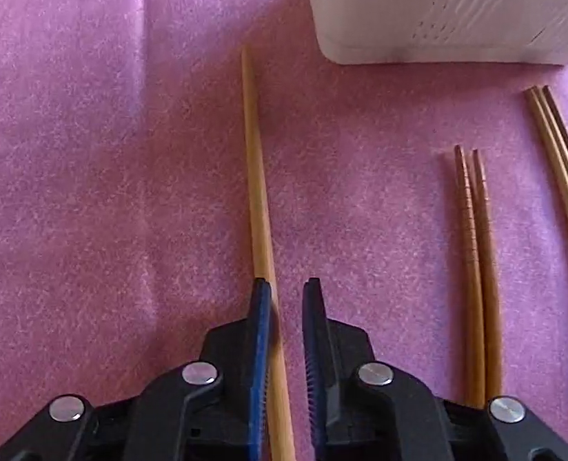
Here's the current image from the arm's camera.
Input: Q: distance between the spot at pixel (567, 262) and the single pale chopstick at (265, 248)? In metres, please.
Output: 0.124 metres
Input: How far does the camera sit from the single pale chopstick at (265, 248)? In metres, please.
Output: 0.140 metres
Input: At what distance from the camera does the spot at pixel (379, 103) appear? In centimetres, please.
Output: 15.1 centimetres
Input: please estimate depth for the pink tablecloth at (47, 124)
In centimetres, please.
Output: 14.3 centimetres
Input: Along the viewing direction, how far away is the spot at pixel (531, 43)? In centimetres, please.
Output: 13.6 centimetres
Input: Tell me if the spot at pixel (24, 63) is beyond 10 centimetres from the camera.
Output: Yes
